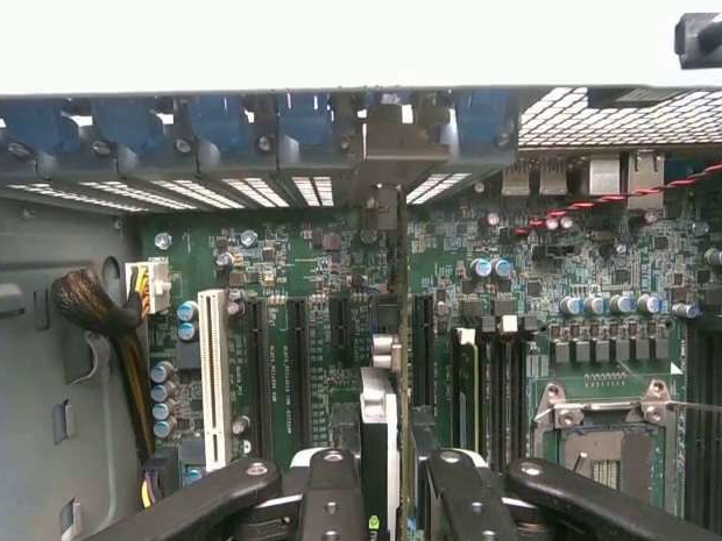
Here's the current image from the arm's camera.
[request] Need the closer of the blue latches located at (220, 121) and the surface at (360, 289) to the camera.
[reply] The blue latches located at (220, 121).
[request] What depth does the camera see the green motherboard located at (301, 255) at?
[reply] Around 22.6 cm.
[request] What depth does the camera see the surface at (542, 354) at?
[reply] Around 23.2 cm.
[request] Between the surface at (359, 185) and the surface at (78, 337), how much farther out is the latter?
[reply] Around 2.3 cm.
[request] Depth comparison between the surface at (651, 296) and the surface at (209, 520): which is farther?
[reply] The surface at (651, 296).
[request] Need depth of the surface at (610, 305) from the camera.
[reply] Around 23.2 cm.
